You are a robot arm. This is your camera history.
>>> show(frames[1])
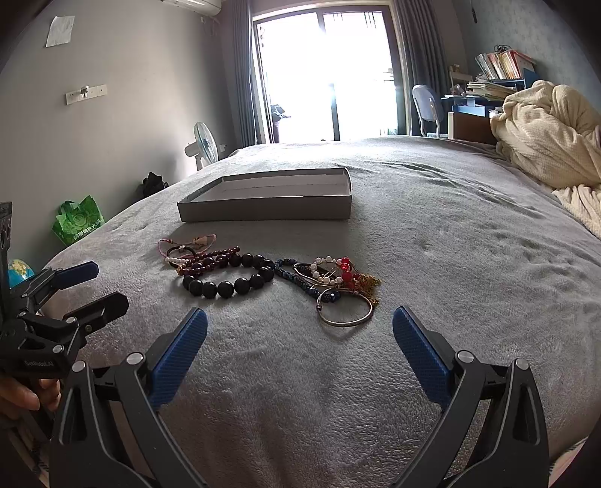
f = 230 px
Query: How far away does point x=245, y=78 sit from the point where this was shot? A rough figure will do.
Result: Around 2.1 meters.
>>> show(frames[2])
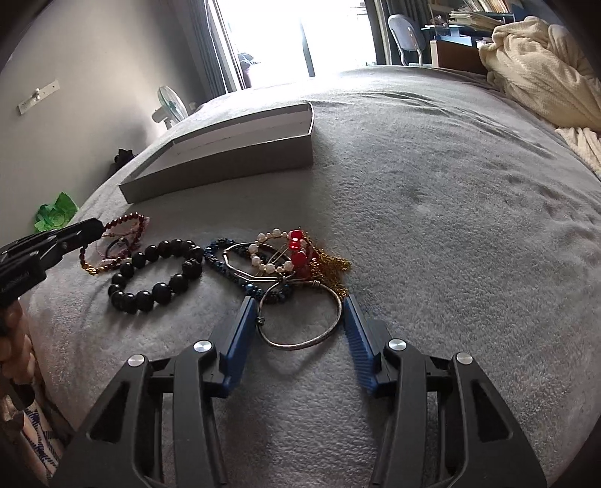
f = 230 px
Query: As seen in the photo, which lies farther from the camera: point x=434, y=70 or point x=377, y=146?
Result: Point x=434, y=70.
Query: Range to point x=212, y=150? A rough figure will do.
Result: Around 0.4 meters.
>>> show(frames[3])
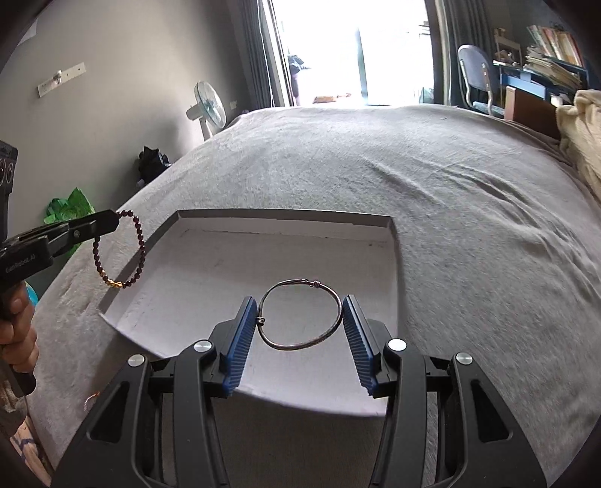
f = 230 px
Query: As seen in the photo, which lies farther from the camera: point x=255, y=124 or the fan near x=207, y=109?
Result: The fan near x=207, y=109.
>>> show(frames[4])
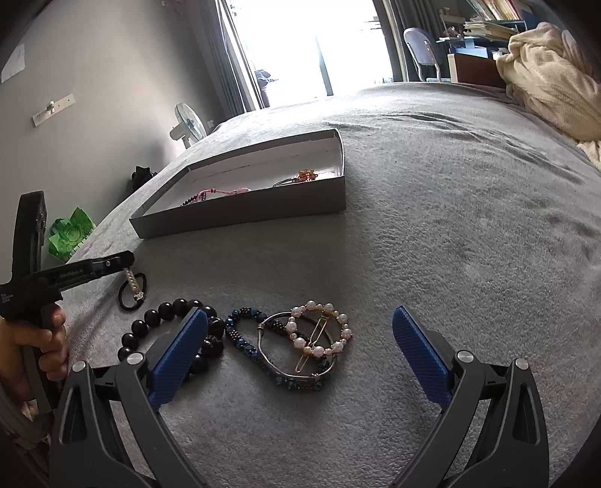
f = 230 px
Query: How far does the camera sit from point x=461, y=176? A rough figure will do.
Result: Around 0.2 meters.
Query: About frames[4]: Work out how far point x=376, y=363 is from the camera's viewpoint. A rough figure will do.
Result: Around 0.1 meters.
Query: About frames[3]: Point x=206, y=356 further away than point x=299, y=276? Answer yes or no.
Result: No.
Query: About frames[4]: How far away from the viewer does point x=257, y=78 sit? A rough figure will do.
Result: Around 2.3 meters.
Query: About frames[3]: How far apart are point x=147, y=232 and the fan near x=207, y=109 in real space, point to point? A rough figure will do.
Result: Around 1.5 meters.
